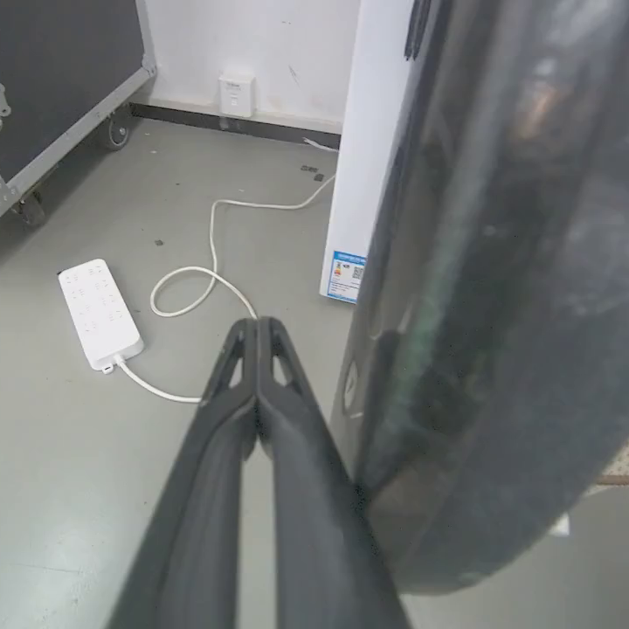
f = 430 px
If the white power strip had to be moved to sit on the centre marker, should it go right or left?
right
Relative to the white power strip, is steering to the right a move toward or away from it?
away from
